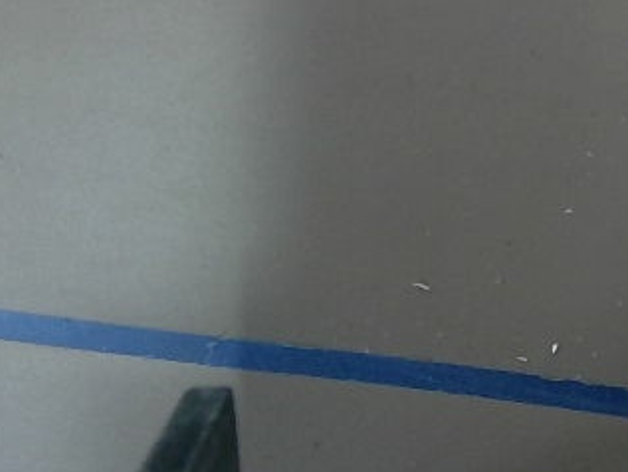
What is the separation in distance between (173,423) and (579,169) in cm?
15.9

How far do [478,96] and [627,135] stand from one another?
4.4 centimetres

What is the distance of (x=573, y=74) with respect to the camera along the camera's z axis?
24.9cm

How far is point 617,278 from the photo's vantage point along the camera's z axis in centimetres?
26.6

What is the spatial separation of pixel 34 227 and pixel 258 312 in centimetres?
7.0

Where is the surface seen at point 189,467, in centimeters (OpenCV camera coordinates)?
(-1.6, 3.0, 12.5)

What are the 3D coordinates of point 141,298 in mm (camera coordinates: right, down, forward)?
(-51, 18, 292)

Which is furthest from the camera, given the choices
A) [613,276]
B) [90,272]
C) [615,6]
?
[90,272]

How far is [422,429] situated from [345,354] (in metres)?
0.04

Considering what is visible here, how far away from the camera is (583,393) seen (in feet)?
0.92

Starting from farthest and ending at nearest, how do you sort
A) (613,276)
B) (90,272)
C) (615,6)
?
(90,272) > (613,276) > (615,6)

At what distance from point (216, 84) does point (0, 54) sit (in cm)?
6.1

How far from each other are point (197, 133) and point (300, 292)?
56mm

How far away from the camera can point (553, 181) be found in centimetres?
25.9

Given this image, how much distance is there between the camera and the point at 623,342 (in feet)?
0.89

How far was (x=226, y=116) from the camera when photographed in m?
0.27

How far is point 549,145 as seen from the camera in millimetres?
256

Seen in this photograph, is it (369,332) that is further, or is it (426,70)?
(369,332)

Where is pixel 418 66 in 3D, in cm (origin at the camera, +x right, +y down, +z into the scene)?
(2.9, -4.7, 25.5)

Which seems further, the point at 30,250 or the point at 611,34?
the point at 30,250

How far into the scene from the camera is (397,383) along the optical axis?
0.29 meters

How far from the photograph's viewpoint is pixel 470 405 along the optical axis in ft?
0.94

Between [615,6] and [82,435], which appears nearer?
[615,6]
